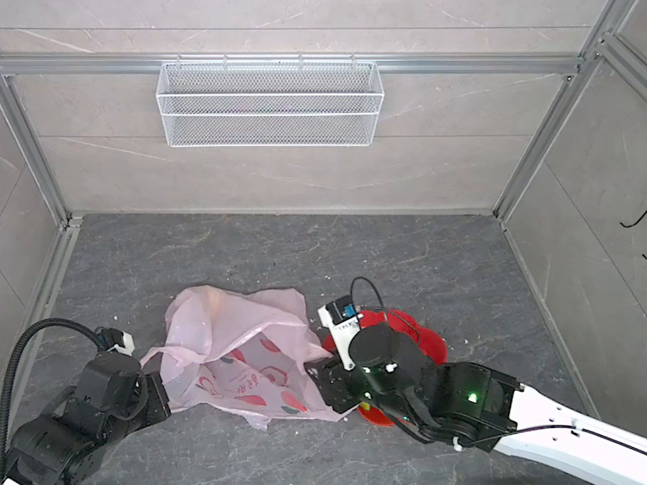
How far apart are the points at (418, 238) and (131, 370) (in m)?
0.868
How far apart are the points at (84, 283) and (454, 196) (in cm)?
97.8
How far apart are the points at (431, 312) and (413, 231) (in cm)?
24.9
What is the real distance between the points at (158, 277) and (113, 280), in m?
0.106
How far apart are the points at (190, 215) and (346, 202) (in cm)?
42.5
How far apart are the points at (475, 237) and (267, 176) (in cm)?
56.0
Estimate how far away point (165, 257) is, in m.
1.149
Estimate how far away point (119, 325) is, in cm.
101.8
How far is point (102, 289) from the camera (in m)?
1.083
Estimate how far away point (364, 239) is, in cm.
118.6
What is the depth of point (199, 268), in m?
1.122
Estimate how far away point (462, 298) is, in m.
1.071
